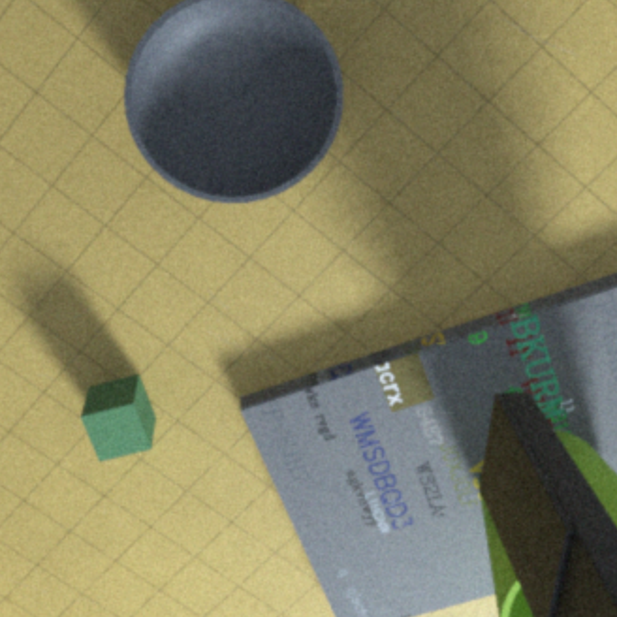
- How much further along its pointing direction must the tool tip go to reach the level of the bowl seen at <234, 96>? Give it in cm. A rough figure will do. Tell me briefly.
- Approx. 26 centimetres.
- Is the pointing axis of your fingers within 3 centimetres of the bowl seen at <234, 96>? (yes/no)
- yes
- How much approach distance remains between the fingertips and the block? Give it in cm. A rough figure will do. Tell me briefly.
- Approximately 23 centimetres.
